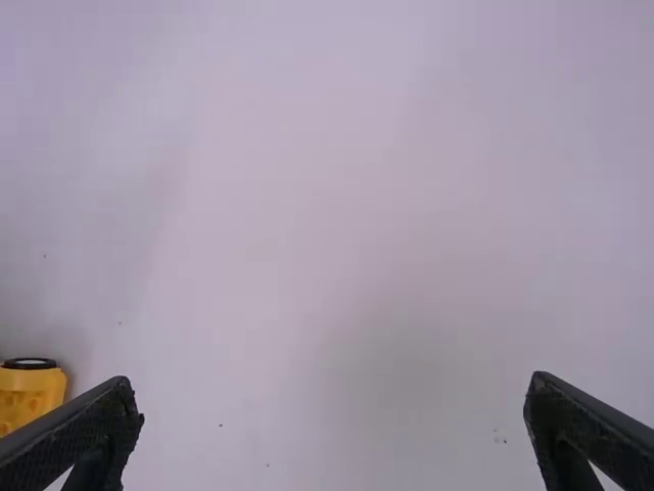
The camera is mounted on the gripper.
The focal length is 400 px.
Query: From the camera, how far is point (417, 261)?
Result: 24.7 centimetres
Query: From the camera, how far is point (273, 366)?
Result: 24.5 centimetres
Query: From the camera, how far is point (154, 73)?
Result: 28.8 centimetres
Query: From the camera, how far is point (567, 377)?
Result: 22.7 centimetres
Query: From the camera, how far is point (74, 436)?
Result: 7.3 centimetres
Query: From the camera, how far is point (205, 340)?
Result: 25.2 centimetres
